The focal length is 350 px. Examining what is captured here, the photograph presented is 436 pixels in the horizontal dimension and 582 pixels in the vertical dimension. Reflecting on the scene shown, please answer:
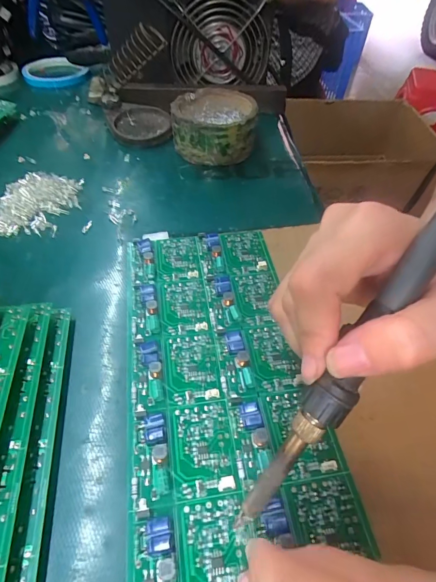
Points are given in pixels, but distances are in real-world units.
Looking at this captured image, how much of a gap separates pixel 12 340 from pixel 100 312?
6.1 cm

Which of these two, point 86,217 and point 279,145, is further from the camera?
point 279,145

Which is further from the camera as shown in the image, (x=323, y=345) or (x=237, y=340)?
(x=237, y=340)

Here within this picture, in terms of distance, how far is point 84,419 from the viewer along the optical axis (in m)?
0.200

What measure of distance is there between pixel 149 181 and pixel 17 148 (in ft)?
0.478

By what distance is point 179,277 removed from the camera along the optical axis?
0.835 ft

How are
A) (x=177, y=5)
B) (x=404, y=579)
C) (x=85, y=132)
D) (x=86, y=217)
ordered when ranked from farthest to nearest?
(x=85, y=132), (x=177, y=5), (x=86, y=217), (x=404, y=579)

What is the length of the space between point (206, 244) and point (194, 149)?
13.9 centimetres

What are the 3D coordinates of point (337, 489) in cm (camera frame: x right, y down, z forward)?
(5.8, 9.6, 17.0)

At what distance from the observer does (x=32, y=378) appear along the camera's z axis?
0.637ft

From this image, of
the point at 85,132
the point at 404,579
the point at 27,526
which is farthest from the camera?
the point at 85,132

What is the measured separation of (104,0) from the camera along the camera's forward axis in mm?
372

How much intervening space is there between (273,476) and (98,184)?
296 millimetres

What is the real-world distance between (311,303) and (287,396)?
8.7 cm

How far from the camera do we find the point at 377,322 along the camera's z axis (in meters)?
0.131

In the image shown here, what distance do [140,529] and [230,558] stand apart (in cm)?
4.1

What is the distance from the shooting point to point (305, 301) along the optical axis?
0.133 meters

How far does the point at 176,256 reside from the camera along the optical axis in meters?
0.268

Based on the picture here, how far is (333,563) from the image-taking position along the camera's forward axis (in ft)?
0.407

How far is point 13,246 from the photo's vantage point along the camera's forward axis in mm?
282

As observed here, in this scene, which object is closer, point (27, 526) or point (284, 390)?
point (27, 526)

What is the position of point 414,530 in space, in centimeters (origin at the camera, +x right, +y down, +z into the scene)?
(9.3, 11.3, 16.6)

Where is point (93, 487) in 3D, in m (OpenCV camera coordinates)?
(-0.063, 0.099, 0.178)
